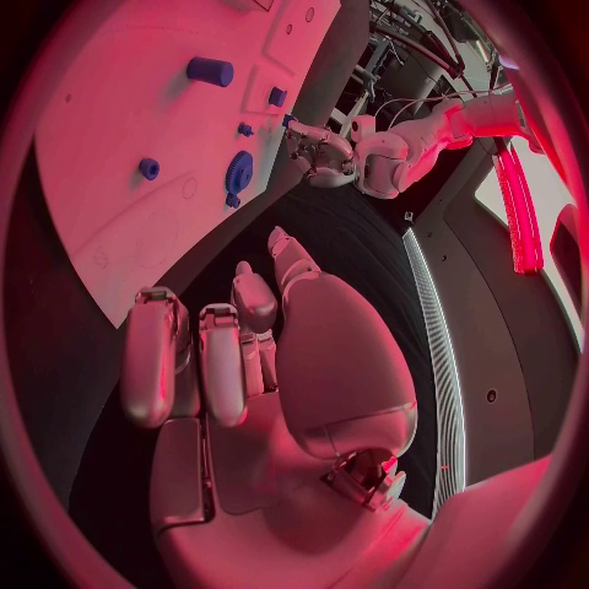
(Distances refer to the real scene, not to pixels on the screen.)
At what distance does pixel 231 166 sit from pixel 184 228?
100mm

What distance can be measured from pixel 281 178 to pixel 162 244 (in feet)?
1.372

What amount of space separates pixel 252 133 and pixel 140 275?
8.03 inches

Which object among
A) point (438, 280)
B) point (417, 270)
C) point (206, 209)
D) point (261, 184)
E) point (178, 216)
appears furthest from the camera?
point (417, 270)

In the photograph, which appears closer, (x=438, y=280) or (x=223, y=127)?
(x=223, y=127)

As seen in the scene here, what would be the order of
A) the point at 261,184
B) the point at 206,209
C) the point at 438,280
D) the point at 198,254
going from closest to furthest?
1. the point at 206,209
2. the point at 198,254
3. the point at 261,184
4. the point at 438,280

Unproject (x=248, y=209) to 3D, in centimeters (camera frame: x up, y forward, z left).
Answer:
(16.9, 38.3, 10.2)

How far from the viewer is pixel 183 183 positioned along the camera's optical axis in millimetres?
148

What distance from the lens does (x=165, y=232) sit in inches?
6.28

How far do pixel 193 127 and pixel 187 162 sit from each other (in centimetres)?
3.1

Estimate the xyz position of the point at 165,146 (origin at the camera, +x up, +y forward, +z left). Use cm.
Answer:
(9.9, 9.4, 10.4)

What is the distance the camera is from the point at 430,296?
149.6cm

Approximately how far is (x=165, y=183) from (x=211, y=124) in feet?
0.238

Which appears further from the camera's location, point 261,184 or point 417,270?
point 417,270

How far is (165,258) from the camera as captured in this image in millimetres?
180

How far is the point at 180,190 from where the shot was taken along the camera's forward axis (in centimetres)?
15.1

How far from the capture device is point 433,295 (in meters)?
1.470

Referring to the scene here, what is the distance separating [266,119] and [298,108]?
136 millimetres

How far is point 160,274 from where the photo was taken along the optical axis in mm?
183

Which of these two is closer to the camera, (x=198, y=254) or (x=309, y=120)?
(x=198, y=254)

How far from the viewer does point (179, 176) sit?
13.1 cm

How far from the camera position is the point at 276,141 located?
293mm

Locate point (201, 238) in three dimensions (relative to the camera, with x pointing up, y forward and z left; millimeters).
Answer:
(73, 244, 144)
